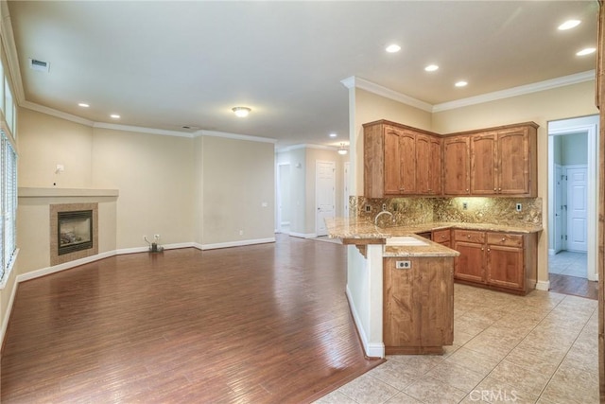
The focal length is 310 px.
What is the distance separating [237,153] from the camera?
27.1 feet

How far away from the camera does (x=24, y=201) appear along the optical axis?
16.6 feet

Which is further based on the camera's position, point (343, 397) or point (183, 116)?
point (183, 116)

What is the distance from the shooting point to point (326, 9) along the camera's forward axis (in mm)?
2645

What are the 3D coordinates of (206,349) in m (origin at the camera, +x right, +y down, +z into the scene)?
(-0.89, 1.36, 2.84)

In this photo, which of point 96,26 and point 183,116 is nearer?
point 96,26

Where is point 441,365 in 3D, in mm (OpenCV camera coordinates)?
(1148, 1347, 2533)

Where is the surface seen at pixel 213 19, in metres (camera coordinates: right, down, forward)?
(-0.81, -1.66, 2.80)

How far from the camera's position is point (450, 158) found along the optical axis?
510 centimetres

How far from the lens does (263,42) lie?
126 inches

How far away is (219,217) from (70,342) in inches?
199

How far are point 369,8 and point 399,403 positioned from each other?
120 inches

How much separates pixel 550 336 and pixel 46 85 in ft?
23.0

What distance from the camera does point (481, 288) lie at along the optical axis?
4.54 meters

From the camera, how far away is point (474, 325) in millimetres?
3268

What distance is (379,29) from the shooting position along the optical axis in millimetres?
2951

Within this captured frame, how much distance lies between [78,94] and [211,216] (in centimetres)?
381

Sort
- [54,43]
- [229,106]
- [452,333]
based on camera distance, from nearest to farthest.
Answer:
1. [452,333]
2. [54,43]
3. [229,106]

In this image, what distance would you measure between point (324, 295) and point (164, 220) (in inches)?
203

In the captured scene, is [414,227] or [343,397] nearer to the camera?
[343,397]

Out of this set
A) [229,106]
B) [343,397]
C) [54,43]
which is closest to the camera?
[343,397]

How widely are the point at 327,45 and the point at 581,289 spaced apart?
4913 millimetres

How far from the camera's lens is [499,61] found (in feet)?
12.0
